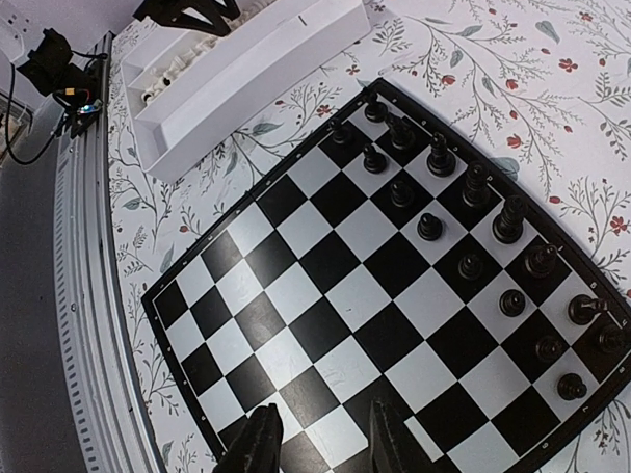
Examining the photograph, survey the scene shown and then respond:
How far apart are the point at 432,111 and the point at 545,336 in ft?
0.598

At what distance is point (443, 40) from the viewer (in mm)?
272

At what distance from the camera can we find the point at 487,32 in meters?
0.258

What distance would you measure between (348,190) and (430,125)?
7.6cm

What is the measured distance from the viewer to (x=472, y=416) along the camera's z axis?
0.171m

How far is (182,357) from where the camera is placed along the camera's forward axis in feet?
0.836

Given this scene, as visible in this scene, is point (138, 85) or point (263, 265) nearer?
point (263, 265)

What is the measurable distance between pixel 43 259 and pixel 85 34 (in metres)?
0.522

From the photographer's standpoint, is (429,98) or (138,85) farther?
(138,85)

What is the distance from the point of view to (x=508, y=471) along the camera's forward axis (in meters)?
0.151

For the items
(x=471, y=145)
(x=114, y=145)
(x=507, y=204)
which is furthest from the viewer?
(x=114, y=145)

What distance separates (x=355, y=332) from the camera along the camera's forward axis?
0.696ft

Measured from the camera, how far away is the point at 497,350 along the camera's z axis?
177 millimetres

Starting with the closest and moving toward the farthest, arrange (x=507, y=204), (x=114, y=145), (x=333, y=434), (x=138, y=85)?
(x=507, y=204) < (x=333, y=434) < (x=138, y=85) < (x=114, y=145)

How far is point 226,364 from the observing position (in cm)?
23.8

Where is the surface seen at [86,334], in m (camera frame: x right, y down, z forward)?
(-0.256, 0.109, 0.330)

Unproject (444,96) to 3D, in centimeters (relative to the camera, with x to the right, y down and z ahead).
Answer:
(10.3, -11.2, 25.5)

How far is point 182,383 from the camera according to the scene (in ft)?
0.815

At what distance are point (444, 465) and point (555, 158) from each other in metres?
0.215

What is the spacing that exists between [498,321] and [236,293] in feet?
0.584

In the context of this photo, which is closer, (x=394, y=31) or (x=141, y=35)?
(x=394, y=31)

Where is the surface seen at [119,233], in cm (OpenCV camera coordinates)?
(-22.0, -0.4, 35.5)

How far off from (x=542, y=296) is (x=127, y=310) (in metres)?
0.351
